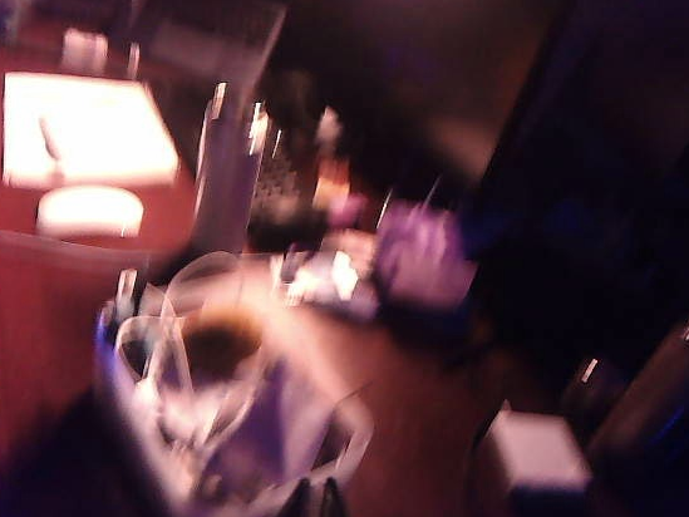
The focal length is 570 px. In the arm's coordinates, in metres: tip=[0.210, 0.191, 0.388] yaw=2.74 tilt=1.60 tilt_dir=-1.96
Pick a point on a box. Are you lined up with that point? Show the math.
Box: at (345, 439)
Spot straight below the gripper: below the picture
Offset right in the picture ≈ 0.054 m
Offset up in the picture ≈ 0.248 m
Picture right, in the arm's axes = (cos(yaw), sin(yaw)) = (cos(2.74), sin(2.74)) = (-0.920, 0.391)
Picture up, in the arm's axes = (-sin(yaw), cos(yaw)) = (-0.391, -0.920)
Move = offset right × picture right + offset up × picture up = 0.054 × (-0.920, 0.391) + 0.248 × (-0.391, -0.920) = (-0.147, -0.207) m
Goal = tip + move = (0.210, 0.191) + (-0.147, -0.207) = (0.063, -0.016) m
Distance to move = √((-0.147)² + (-0.207)²) = 0.254 m
Lined up (within 0.02 m)? 0.254 ≥ 0.02, so no
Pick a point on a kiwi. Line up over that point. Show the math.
Kiwi: at (218, 339)
Spot straight below the gripper: below the picture
Offset right in the picture ≈ -0.061 m
Offset up in the picture ≈ 0.311 m
Picture right, in the arm's axes = (cos(yaw), sin(yaw)) = (cos(2.74), sin(2.74)) = (-0.920, 0.391)
Picture up, in the arm's axes = (-sin(yaw), cos(yaw)) = (-0.391, -0.920)
Move = offset right × picture right + offset up × picture up = -0.061 × (-0.920, 0.391) + 0.311 × (-0.391, -0.920) = (-0.065, -0.310) m
Goal = tip + move = (0.210, 0.191) + (-0.065, -0.310) = (0.145, -0.119) m
Distance to move = √((-0.065)² + (-0.310)²) = 0.317 m
Already lined up (within 0.02 m)? 0.317 ≥ 0.02, so no
